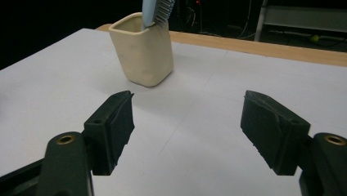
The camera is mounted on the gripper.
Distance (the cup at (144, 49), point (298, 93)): 25.1 centimetres
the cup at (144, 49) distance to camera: 27.4 centimetres
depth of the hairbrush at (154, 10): 23.9 centimetres
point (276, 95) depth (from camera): 28.1 centimetres
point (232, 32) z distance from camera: 179.7 centimetres
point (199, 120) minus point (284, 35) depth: -149.7 centimetres
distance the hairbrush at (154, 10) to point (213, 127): 18.0 centimetres
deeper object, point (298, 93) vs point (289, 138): point (298, 93)
